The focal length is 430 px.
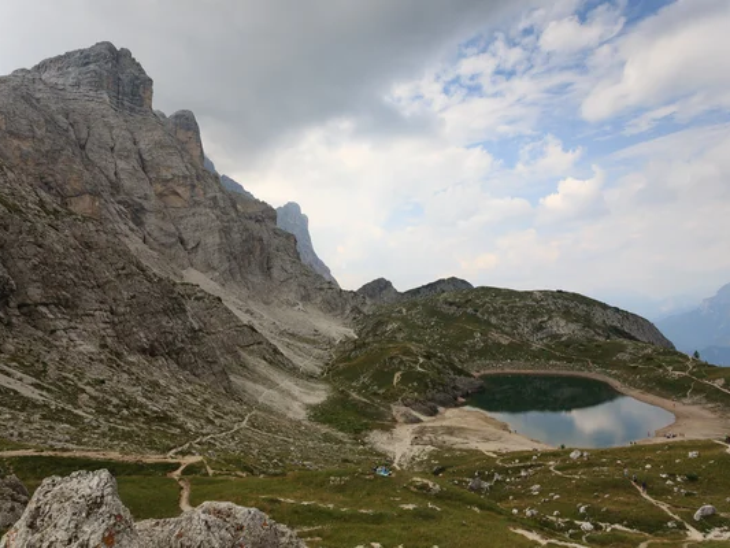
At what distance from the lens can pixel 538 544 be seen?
3267 cm

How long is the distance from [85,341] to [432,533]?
71.4 m

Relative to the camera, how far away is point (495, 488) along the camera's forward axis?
61.2m

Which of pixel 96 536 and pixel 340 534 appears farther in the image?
pixel 340 534

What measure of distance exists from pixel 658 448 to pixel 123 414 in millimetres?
80715

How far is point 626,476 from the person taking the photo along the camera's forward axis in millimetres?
55691

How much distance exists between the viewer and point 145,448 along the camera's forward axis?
53407mm

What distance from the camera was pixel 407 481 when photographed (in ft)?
146

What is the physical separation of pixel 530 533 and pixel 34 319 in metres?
81.0

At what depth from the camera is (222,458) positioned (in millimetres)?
56000

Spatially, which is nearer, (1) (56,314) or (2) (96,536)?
(2) (96,536)

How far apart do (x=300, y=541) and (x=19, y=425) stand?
46.0m

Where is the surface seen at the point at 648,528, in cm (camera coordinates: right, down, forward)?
(2771, 2489, 4301)

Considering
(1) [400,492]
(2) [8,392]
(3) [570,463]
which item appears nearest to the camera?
(1) [400,492]

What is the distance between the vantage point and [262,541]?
17.7 metres

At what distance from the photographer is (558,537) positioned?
3671cm

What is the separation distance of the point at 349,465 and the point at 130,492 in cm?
4100

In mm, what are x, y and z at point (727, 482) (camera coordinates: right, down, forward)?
(43653, 25169, 53206)

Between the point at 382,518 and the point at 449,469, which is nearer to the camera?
the point at 382,518

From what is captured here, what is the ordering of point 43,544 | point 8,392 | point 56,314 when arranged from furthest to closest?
point 56,314, point 8,392, point 43,544

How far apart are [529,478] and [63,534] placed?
61.7 metres

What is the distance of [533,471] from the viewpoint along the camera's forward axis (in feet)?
208

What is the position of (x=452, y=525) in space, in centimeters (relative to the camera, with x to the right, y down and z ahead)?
(696, 2007, 3458)
